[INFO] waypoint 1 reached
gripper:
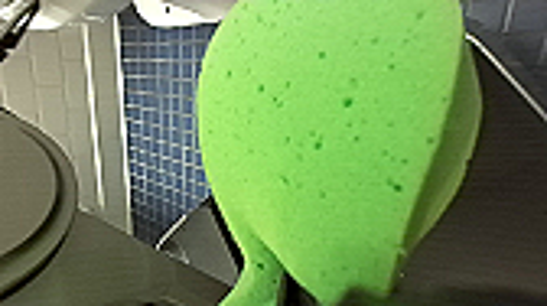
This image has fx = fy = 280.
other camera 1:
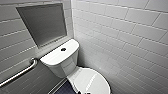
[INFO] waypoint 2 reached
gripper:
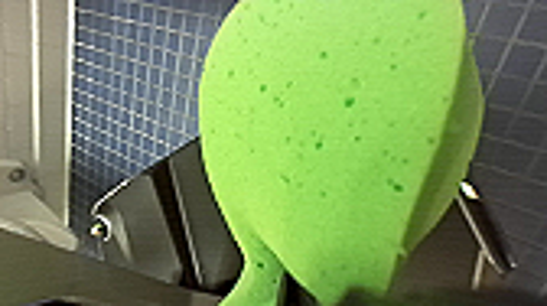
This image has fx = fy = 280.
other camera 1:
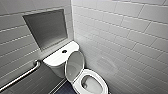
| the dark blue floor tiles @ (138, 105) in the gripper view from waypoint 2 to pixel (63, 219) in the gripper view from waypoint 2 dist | 68.1 centimeters |
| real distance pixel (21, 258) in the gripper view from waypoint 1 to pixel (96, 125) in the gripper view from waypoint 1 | 99.7 centimeters |
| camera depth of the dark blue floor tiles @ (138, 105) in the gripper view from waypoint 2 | 89.4 centimeters |
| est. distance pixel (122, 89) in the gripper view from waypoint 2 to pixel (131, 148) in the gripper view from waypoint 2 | 19.2 centimeters |
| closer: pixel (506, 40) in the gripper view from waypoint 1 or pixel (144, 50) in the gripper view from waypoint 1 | Pixel (506, 40) in the gripper view from waypoint 1 |
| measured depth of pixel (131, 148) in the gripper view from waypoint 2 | 94.5 centimeters |
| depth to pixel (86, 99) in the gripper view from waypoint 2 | 100.9 centimeters |
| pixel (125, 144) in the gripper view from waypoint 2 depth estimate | 95.6 centimeters |
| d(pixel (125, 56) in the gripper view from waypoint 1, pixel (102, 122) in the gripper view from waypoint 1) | 25.3 centimeters |
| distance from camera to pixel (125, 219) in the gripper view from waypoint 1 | 118.6 centimeters |
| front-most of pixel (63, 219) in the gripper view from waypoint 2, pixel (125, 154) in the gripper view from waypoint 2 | Pixel (125, 154) in the gripper view from waypoint 2 |
